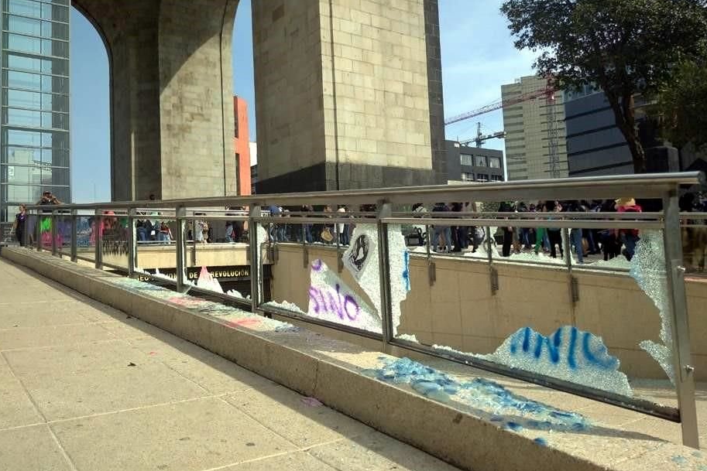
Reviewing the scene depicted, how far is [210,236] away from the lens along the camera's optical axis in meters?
6.55

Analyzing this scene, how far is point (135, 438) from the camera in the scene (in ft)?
9.15

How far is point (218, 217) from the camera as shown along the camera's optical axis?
18.0ft

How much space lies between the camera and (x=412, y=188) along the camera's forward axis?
324cm

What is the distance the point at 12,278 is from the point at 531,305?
942cm

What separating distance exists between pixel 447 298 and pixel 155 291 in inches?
150

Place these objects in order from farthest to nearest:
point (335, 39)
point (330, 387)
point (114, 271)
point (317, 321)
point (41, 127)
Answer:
point (41, 127), point (335, 39), point (114, 271), point (317, 321), point (330, 387)

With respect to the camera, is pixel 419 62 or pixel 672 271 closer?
pixel 672 271

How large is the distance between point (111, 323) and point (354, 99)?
450 inches

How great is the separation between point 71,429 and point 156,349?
5.44ft

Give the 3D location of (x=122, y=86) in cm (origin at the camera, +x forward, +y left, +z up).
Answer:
(2915, 1189, 770)

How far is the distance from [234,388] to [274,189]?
14141mm

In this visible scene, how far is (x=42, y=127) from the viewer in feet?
65.7

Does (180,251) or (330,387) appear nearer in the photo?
(330,387)

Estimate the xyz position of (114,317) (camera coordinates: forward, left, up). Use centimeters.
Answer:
(588, 250, -86)

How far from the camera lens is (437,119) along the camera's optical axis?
1798cm

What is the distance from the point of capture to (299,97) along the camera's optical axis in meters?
16.2

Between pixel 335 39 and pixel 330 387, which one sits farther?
pixel 335 39

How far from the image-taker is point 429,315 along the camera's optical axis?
3412mm

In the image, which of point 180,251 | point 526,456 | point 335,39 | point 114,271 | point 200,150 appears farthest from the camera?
point 200,150

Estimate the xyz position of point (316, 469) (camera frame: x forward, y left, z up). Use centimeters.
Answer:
(249, 16, -103)

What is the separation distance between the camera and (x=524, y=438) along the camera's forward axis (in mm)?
2236

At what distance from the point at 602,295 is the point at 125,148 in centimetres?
2919
